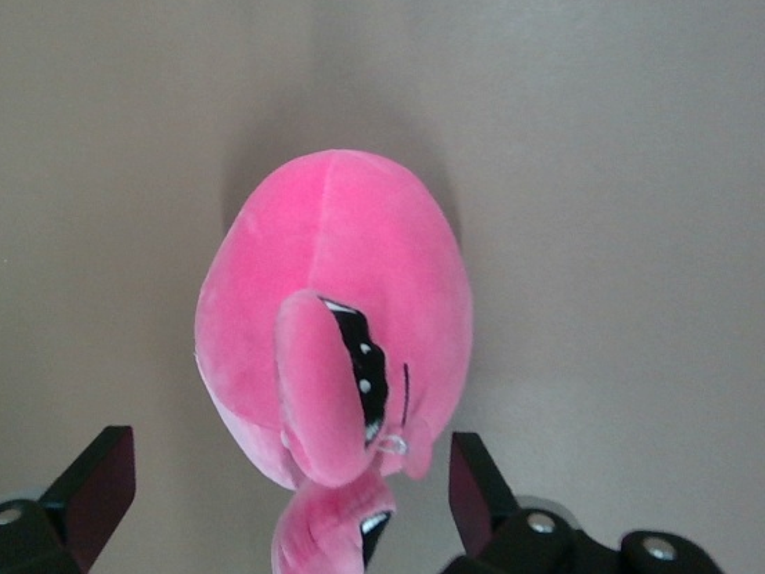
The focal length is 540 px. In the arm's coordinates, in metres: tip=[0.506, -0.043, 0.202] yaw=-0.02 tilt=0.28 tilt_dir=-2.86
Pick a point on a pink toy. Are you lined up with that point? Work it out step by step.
Pink toy: pixel (329, 339)
Going straight down, the gripper lands at: (292, 464)
Error right in the picture ≈ 0.011 m
Error up in the picture ≈ 0.038 m
Picture right, in the arm's axes = (cos(yaw), sin(yaw)) = (cos(-0.02), sin(-0.02)) = (1.000, -0.020)
Picture up, in the arm's axes = (-sin(yaw), cos(yaw)) = (0.020, 1.000)
Move = error right · picture right + error up · picture up = 0.011 · (1.000, -0.020) + 0.038 · (0.020, 1.000) = (0.012, 0.038) m
New position = tip + move = (0.506, -0.043) + (0.012, 0.038) = (0.518, -0.005) m
Distance to move = √(0.012² + 0.038²) = 0.040 m
Lined up (within 0.02 m)? 0.040 ≥ 0.02, so no
